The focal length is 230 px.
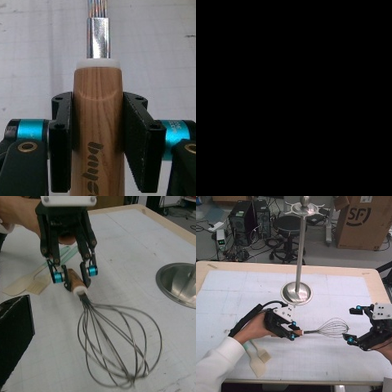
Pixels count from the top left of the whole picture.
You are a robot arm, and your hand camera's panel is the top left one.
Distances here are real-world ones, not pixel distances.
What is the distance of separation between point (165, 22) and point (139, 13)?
28 mm

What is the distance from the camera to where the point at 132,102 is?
0.280 feet

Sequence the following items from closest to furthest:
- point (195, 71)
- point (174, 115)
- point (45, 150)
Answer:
point (45, 150)
point (174, 115)
point (195, 71)

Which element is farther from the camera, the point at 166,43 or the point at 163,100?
the point at 166,43

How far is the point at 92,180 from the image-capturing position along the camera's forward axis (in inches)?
3.18

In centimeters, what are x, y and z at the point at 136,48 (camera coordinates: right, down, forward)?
(3.5, -4.6, 21.8)

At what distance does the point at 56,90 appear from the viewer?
0.622ft

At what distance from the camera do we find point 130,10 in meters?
0.240

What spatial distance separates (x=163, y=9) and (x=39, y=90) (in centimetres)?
15.6

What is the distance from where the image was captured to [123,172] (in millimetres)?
87

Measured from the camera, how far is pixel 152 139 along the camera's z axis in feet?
0.231

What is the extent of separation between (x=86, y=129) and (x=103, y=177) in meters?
0.018

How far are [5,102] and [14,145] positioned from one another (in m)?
0.126

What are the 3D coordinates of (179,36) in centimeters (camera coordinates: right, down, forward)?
(7.9, -5.9, 22.9)

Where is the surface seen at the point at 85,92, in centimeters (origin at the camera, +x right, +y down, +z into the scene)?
(-0.5, -0.2, 8.5)

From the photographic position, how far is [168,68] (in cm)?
21.1

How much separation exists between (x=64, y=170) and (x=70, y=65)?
0.464 feet

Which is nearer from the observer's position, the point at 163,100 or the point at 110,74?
the point at 110,74

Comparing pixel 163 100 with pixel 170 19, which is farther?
pixel 170 19

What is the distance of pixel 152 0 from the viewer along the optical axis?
25.0 cm

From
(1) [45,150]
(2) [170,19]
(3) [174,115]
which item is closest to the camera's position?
(1) [45,150]

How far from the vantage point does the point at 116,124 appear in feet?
0.280

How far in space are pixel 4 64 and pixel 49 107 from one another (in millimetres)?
61
